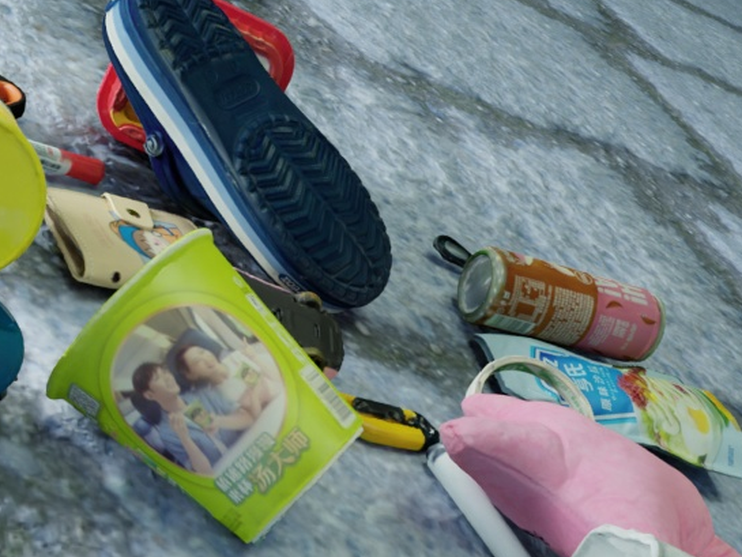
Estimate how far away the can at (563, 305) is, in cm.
91.1
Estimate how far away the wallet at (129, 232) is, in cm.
74.5
